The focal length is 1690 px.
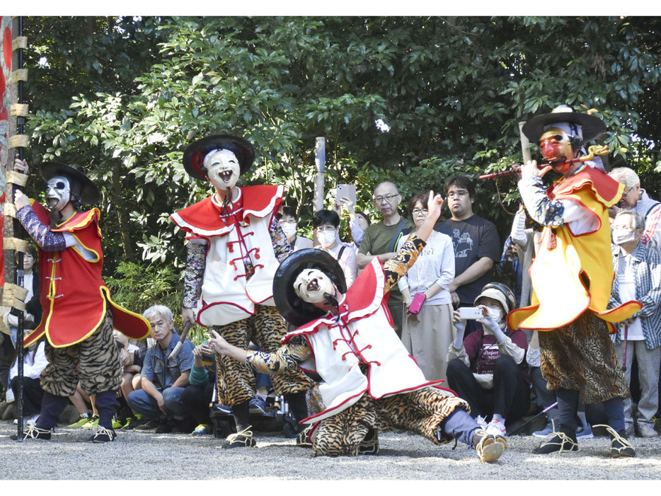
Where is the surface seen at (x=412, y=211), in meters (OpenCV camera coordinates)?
(0.71, -0.31, 14.70)

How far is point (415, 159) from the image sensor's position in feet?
67.5

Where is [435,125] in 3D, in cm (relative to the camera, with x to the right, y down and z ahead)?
(125, -146, 2008)

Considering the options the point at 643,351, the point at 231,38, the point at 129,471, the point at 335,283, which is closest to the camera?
the point at 129,471

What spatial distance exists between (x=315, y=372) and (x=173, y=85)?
762cm

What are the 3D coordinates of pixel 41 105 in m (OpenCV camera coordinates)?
(-3.53, -1.74, 20.58)

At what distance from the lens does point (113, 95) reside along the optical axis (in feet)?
66.6

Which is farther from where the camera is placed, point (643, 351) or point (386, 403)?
point (643, 351)

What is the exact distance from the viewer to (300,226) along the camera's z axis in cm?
1956

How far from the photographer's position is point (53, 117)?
63.2ft

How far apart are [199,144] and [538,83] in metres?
6.35

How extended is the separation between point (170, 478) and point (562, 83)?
9.96 metres

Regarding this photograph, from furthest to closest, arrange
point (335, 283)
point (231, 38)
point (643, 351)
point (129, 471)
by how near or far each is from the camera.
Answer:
point (231, 38)
point (643, 351)
point (335, 283)
point (129, 471)

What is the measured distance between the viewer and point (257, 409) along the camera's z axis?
12719 millimetres

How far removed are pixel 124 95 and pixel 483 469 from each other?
11.8 metres

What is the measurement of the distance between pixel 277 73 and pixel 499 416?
688cm

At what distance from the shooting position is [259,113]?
56.8 feet

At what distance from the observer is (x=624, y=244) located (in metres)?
12.4

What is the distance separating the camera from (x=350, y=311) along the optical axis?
10.1 m

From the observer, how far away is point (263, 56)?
57.9 ft

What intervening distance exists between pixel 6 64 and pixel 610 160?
8223 millimetres

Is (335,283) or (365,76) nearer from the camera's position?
(335,283)
